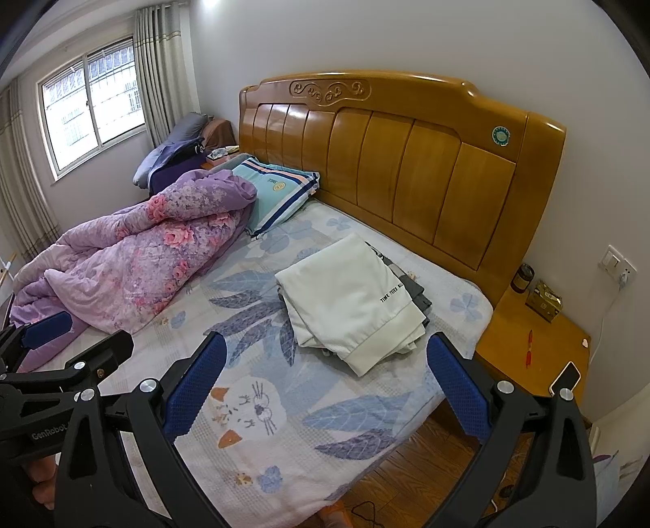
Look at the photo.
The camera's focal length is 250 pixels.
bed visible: true
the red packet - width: not in the image
